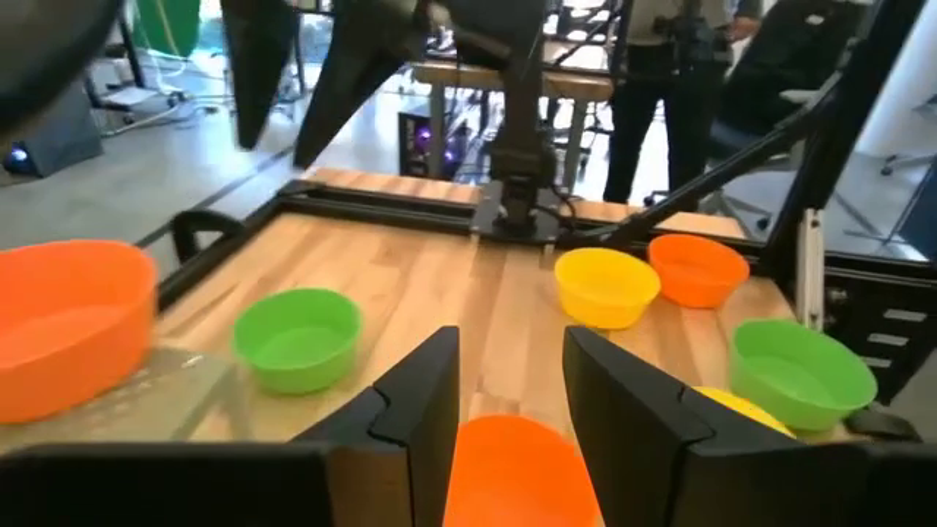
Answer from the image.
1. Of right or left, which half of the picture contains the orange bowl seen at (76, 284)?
left
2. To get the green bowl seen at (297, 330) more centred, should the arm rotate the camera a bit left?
yes
